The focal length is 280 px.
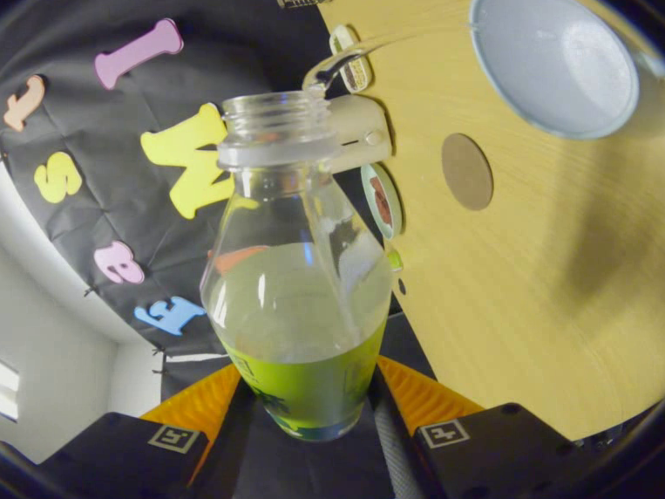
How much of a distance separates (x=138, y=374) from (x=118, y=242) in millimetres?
1196

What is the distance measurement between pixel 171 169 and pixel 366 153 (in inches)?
24.17

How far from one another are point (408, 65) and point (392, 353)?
1.09 meters

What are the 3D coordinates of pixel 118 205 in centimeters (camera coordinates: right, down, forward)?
(-74.1, -17.3, 75.9)

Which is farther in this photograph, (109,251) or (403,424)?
(109,251)

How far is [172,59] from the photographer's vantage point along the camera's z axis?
477 mm

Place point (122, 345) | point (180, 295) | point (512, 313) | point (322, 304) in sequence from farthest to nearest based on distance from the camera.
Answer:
point (122, 345) > point (180, 295) > point (512, 313) > point (322, 304)

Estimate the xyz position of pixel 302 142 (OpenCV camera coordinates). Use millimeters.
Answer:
(-7, -31, 67)

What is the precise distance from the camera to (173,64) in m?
0.49

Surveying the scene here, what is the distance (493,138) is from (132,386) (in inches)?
85.51

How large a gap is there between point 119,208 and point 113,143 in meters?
0.28

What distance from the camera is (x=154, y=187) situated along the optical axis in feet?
2.46

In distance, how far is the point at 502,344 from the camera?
31.8 cm

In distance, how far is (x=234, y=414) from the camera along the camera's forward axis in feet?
0.28

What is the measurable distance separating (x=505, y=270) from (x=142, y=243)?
109.0 centimetres

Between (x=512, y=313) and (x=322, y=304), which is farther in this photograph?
(x=512, y=313)

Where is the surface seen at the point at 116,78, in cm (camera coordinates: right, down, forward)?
(-61.2, -56.9, 46.0)

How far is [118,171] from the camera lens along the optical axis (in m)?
0.68

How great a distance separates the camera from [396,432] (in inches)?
2.89

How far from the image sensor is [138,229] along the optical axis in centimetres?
83.8

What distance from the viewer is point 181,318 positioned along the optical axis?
1.17 metres

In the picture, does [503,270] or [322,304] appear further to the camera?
[503,270]

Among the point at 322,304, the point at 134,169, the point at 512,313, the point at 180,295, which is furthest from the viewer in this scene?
the point at 180,295
